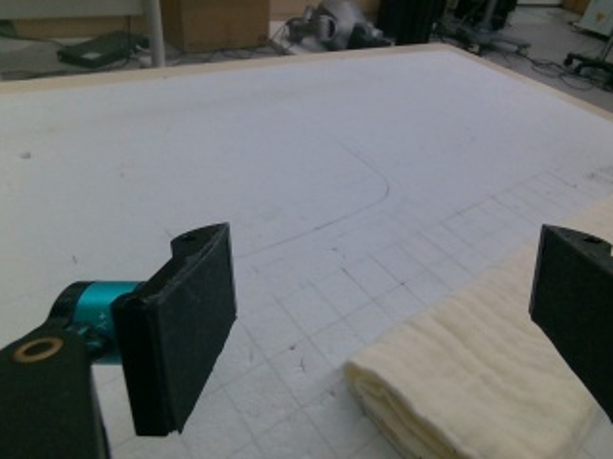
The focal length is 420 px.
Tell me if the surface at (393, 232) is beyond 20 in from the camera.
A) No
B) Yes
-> A) No
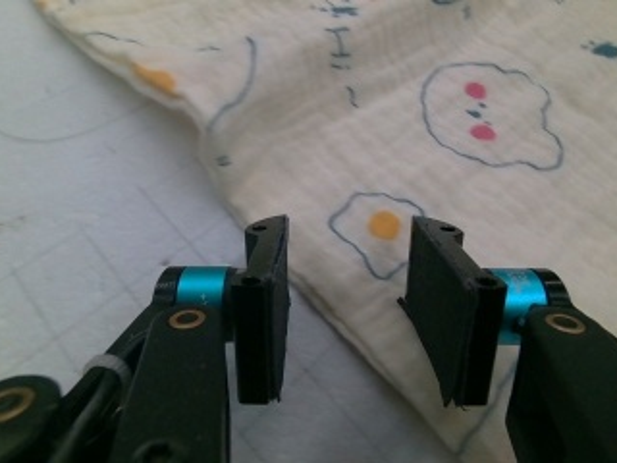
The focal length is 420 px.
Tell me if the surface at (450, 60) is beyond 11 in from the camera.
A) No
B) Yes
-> A) No
